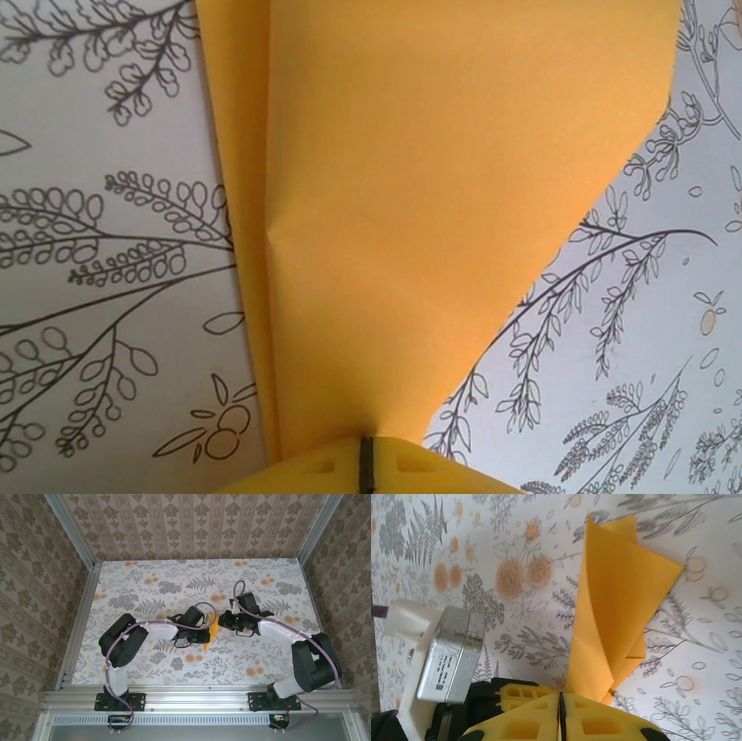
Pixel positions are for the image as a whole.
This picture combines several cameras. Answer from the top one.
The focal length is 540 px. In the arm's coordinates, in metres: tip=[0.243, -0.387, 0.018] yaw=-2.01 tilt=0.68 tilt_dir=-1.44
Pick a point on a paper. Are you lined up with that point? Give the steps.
Paper: pixel (464, 139)
Going straight down, the gripper lands at: (356, 457)
Offset right in the picture ≈ 0.008 m
Offset up in the picture ≈ 0.053 m
Picture right, in the arm's axes = (cos(yaw), sin(yaw)) = (cos(-2.01), sin(-2.01)) = (-0.425, -0.905)
Picture up, in the arm's axes = (-sin(yaw), cos(yaw)) = (0.905, -0.425)
Move = offset right × picture right + offset up × picture up = 0.008 × (-0.425, -0.905) + 0.053 × (0.905, -0.425) = (0.045, -0.030) m
New position = tip + move = (0.243, -0.387) + (0.045, -0.030) = (0.288, -0.417) m
Distance to move = √(0.045² + (-0.030)²) = 0.054 m
Lined up (within 0.02 m)? 0.054 ≥ 0.02, so no
